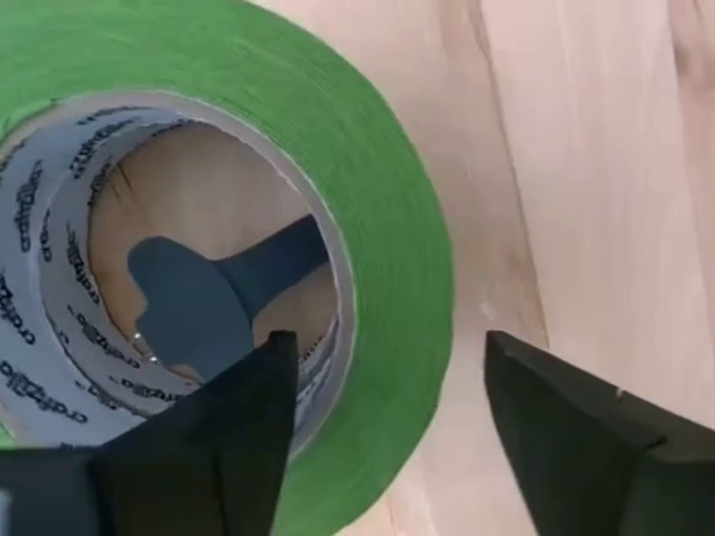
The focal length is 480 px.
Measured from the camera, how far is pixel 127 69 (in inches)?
3.42

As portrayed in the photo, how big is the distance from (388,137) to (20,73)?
6.8 cm

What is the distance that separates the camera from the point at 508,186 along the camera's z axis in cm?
13.7

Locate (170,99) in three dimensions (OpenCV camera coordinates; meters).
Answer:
(-0.034, -0.031, 0.088)

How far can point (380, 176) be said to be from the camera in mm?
89

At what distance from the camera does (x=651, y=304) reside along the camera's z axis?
0.14 meters

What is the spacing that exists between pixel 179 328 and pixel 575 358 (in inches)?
4.47

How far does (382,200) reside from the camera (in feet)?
0.29

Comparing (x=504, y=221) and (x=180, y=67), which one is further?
(x=504, y=221)

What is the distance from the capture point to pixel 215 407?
69 mm

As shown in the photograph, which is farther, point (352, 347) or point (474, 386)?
point (474, 386)

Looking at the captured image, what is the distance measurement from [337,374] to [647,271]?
0.333ft

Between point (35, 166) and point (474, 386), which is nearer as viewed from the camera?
point (35, 166)

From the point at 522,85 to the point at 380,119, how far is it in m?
0.07

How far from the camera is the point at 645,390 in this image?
147 millimetres

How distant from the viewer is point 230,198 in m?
0.14

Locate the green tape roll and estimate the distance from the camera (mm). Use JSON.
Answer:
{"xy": [154, 244], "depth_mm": 97}

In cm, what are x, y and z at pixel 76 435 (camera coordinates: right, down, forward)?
(-6.3, 3.7, 10.6)
